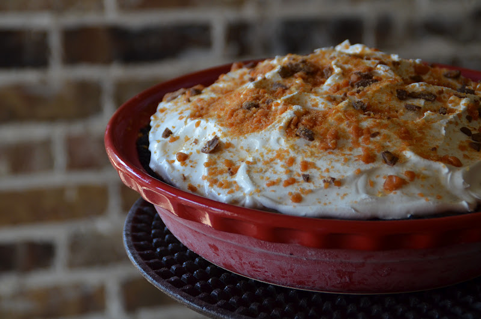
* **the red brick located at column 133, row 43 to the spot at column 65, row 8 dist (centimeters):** 10
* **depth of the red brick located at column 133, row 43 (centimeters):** 101
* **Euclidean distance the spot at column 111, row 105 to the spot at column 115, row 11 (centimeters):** 13
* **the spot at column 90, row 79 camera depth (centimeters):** 103
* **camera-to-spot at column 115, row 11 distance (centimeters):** 99
